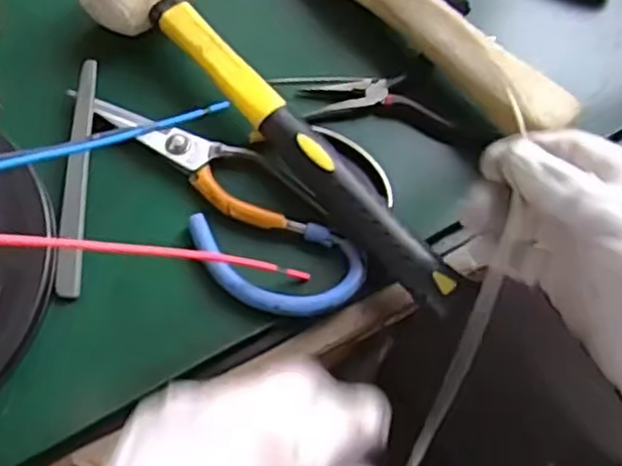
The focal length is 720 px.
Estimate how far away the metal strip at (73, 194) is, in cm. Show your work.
Edge pixels: (84, 62), (67, 299)
Physical size ~ 12.7 cm
Size in the image = sqrt((84 - 67)**2 + (299 - 62)**2) = 238 px
Depth = focal length * physical size / size in the image = 720 * 12.7 / 238 = 38.4 cm
